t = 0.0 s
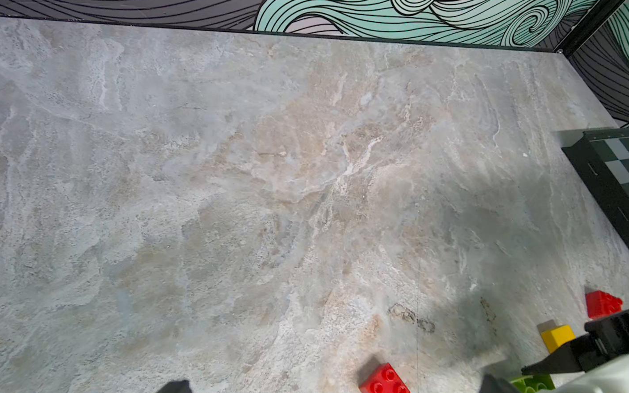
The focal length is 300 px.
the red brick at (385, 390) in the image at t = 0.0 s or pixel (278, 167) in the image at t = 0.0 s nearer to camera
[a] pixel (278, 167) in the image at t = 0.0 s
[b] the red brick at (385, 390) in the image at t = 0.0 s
b
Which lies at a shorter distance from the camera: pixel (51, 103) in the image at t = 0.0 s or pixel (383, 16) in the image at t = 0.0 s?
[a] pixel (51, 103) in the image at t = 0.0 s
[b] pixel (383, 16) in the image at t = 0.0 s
a
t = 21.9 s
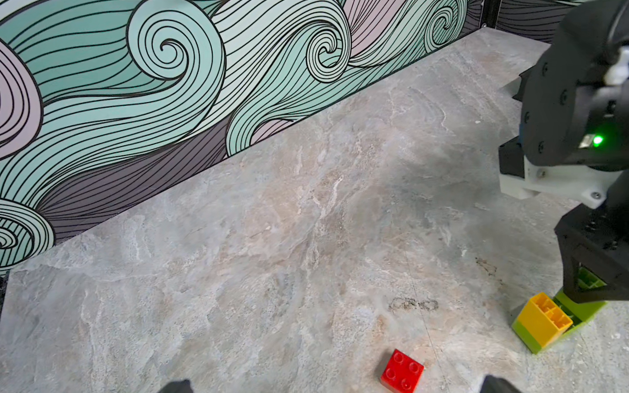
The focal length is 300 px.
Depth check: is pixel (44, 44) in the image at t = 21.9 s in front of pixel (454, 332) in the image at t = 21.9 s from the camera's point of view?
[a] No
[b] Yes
a
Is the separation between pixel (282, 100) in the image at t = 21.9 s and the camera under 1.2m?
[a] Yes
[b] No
a
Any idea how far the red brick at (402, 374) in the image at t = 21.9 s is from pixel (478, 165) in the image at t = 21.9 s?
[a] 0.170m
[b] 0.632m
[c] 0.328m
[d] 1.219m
c
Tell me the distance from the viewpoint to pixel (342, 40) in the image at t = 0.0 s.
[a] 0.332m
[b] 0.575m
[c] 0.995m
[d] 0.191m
b
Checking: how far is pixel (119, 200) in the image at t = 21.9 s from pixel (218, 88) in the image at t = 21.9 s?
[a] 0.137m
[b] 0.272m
b
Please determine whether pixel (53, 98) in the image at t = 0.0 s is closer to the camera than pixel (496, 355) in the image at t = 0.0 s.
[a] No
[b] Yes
a
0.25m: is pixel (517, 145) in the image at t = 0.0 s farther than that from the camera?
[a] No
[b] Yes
b
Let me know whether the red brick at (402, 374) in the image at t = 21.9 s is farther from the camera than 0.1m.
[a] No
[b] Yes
b
